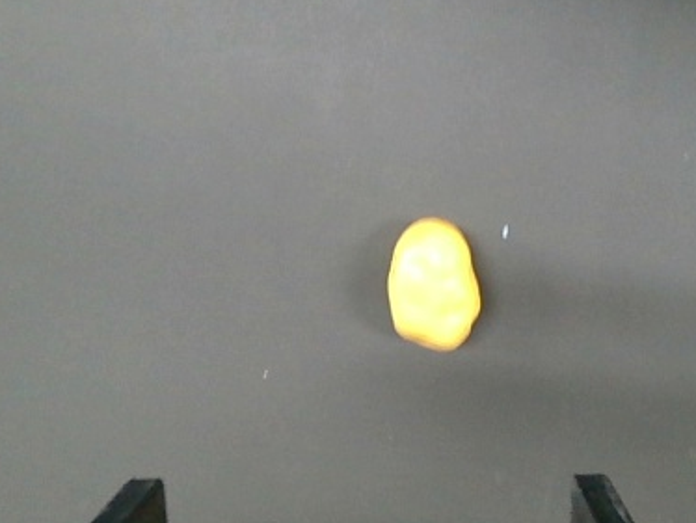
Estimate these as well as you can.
Measured from the camera, the potato at column 434, row 281 is 50.3cm away.
The straight-line distance between the spot at column 214, row 482 and the spot at column 99, row 60 is 34.2cm.
In the real scene, the spot at column 350, row 15 and the potato at column 434, row 281 are separated by 19.9cm, point to point.
